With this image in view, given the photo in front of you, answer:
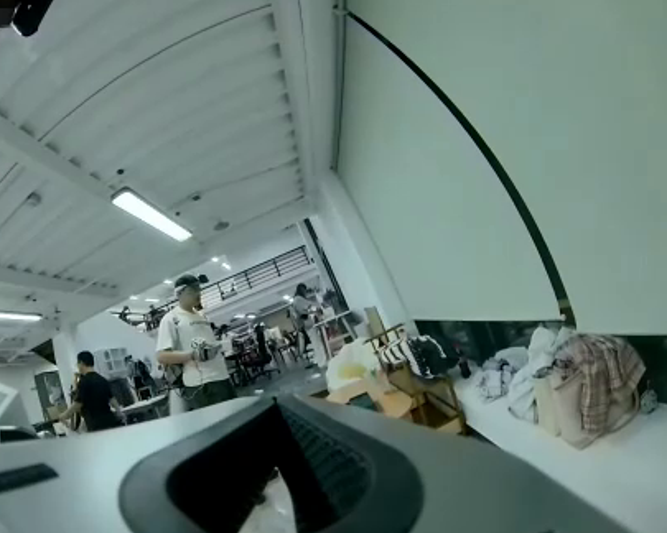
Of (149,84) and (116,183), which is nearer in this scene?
(149,84)

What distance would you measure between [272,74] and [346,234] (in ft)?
5.56

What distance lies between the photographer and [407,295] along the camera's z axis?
2380 mm

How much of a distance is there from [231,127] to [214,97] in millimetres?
372

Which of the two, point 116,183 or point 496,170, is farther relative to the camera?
point 116,183

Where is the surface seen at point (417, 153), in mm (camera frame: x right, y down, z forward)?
(480, -619, 1333)

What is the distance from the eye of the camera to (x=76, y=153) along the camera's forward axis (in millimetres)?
1185

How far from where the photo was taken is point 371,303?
2.98 metres

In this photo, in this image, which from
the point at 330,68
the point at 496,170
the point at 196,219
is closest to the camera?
the point at 496,170

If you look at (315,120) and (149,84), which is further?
(315,120)

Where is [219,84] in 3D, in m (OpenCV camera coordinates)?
(-0.780, -1.389, 1.496)

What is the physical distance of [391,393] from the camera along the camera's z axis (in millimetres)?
1632

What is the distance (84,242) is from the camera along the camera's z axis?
2.05 metres

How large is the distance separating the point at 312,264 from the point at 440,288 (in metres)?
3.12

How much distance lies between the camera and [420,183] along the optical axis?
1447 millimetres

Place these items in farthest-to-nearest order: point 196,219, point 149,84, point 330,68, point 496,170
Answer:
1. point 196,219
2. point 330,68
3. point 149,84
4. point 496,170

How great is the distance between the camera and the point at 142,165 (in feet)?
5.67

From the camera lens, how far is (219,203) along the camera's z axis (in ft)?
9.62

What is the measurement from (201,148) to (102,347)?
15.144ft

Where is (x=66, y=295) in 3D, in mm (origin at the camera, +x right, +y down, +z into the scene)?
(-4056, 419, 2446)

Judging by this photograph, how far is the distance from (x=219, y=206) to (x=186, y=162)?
3.278ft

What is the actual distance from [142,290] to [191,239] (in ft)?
4.54

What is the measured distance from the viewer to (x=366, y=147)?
188.5 cm
